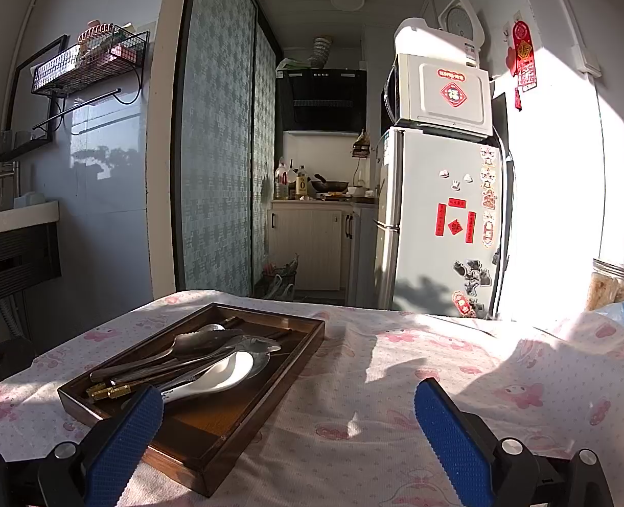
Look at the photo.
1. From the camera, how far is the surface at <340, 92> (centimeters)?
237.1
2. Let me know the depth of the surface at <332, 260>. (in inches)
91.5
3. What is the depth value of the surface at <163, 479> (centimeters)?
16.2
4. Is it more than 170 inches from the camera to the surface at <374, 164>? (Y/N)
N
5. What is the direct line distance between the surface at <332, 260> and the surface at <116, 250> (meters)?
1.703
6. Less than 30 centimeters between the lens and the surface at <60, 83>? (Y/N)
N
